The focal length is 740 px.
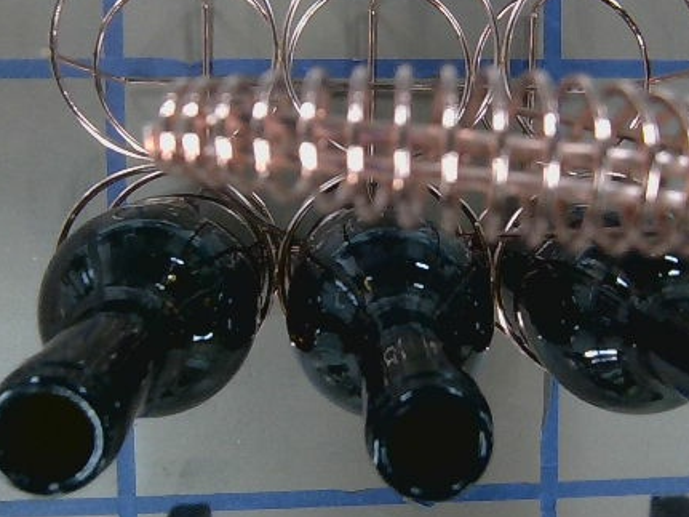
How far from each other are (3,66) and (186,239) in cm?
22.1

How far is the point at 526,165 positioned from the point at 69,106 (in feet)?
0.99

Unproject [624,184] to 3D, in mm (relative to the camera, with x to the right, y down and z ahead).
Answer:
(64, -17, 167)

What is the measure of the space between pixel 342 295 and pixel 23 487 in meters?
0.11

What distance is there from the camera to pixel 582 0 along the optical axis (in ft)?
1.29

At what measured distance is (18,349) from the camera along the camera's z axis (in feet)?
1.34

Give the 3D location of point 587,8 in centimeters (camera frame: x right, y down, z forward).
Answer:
(13.2, -13.6, 39.4)

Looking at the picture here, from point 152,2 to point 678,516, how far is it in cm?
35.3

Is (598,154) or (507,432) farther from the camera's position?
(507,432)

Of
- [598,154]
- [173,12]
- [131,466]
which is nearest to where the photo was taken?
[598,154]

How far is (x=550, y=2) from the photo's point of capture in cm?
39.4

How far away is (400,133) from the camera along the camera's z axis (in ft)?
0.50

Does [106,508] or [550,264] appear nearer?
[550,264]

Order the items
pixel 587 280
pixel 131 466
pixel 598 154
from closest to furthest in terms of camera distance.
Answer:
pixel 598 154, pixel 587 280, pixel 131 466

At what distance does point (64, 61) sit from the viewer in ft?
1.28

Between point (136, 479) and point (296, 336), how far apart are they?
212mm

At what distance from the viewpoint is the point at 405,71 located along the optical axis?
383 millimetres

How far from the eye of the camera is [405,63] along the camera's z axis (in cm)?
39.5

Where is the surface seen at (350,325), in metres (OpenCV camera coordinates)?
(0.002, 0.021, 0.229)

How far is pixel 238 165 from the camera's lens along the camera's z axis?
6.34 inches

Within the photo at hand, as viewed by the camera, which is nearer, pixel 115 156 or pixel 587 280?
pixel 587 280

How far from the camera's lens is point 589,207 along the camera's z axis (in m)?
0.17

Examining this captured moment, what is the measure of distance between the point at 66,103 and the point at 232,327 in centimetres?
21.1
